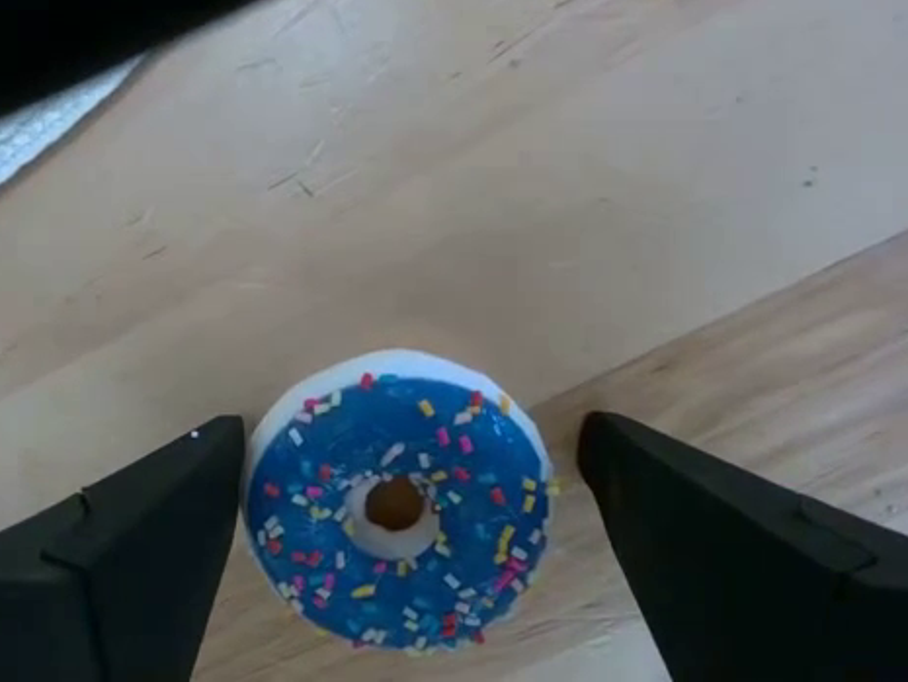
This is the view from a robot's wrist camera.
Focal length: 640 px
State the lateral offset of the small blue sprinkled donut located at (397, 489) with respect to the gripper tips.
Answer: Left 0.005 m
